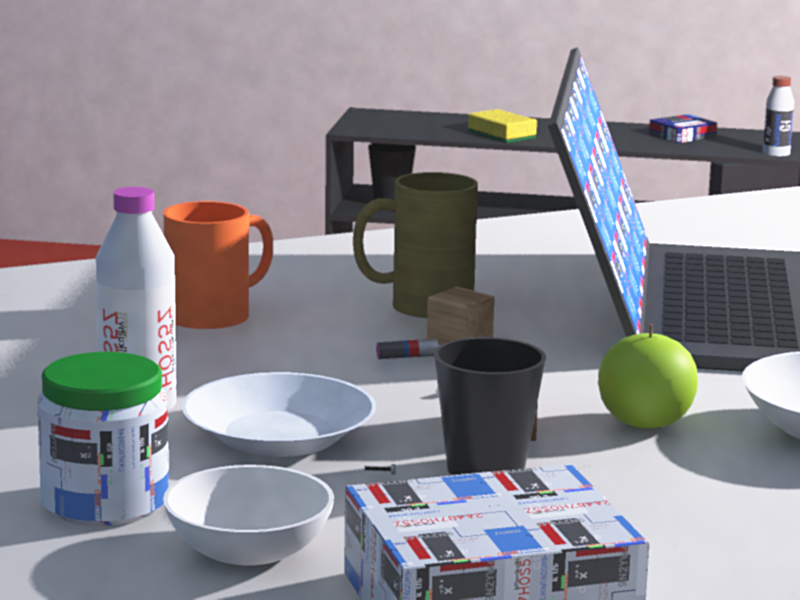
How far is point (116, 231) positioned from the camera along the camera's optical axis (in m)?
1.531

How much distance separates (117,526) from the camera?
1363mm

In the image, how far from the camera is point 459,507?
125.4cm

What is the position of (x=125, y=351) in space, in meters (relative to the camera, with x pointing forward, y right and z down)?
(1.542, -0.205, 0.038)

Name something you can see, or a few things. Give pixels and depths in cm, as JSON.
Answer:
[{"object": "bottle", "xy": [137, 286], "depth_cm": 152.7}, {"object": "plate", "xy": [279, 412], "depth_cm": 155.9}]

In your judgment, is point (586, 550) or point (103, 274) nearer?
point (586, 550)

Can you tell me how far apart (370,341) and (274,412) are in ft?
0.643

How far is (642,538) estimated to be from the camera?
47.86 inches

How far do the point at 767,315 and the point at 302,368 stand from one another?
41.5cm

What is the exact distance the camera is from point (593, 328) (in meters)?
1.781

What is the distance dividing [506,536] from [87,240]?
4.230 m

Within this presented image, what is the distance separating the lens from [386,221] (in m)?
3.507

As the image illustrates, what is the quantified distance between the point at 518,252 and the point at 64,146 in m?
3.435

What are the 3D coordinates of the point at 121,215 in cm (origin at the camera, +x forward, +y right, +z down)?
(153.0, -20.6, -6.3)

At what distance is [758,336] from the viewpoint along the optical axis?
172.8 centimetres

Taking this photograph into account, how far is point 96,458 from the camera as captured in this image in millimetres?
1342

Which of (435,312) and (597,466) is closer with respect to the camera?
(597,466)

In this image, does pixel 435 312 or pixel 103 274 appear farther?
pixel 435 312
